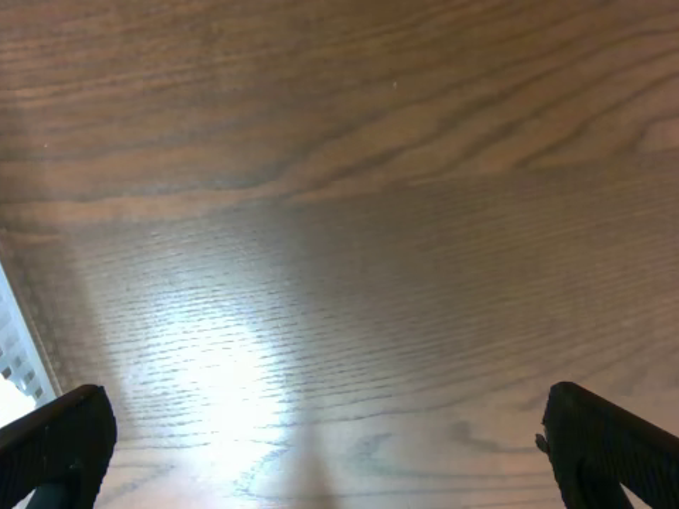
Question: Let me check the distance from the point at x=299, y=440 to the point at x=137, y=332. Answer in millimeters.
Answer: Straight line: 139 millimeters.

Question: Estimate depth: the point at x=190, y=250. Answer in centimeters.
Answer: It's 29 centimeters away.

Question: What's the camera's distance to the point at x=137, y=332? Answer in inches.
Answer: Its depth is about 12 inches.

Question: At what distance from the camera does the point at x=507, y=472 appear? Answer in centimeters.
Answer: That's 36 centimeters.

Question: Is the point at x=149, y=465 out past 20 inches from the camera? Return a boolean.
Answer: False

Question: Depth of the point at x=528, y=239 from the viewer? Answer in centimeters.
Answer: Around 30 centimeters.

